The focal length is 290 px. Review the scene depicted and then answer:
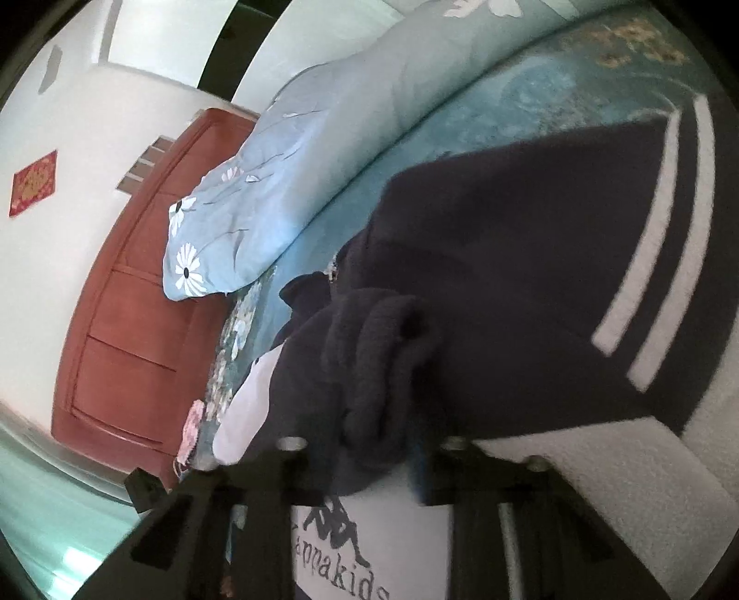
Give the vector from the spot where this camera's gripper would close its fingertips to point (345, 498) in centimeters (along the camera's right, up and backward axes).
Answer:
(-1.4, -6.5, -0.7)

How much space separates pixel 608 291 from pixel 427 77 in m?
0.280

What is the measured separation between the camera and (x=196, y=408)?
0.763 meters

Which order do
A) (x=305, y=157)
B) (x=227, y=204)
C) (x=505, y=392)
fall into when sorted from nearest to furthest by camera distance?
(x=505, y=392), (x=305, y=157), (x=227, y=204)

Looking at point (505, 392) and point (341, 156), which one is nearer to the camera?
point (505, 392)

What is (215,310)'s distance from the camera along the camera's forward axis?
0.923 metres

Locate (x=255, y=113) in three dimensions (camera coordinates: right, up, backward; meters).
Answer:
(-0.720, 1.302, -1.355)

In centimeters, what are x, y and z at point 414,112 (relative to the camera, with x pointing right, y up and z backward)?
(5.1, 22.4, -24.8)

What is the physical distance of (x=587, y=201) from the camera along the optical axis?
0.080 m

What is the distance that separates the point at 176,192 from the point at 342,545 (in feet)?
4.228

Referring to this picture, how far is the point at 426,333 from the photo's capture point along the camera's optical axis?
4.77 inches

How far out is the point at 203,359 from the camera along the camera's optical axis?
86.4 centimetres

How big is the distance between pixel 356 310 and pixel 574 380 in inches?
3.75

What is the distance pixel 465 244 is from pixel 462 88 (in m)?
0.227

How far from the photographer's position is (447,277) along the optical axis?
0.129 metres

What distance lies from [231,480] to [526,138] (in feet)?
0.762

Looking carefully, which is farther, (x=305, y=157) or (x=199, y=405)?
(x=199, y=405)

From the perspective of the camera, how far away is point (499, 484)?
61 millimetres

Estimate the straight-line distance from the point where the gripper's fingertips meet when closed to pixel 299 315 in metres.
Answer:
0.135

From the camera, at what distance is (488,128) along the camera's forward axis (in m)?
0.171

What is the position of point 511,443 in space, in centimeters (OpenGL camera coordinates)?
(4.9, -4.3, -8.1)

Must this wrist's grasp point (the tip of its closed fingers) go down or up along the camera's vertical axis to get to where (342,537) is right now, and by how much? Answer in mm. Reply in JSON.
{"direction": "down", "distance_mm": 90}

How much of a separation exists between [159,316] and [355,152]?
87.5 centimetres

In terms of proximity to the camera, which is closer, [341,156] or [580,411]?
[580,411]

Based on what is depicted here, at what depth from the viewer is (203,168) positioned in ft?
3.263

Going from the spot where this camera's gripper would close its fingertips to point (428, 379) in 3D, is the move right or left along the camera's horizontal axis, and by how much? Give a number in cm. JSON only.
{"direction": "right", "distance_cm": 2.4}

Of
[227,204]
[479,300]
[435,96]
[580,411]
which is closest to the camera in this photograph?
[580,411]
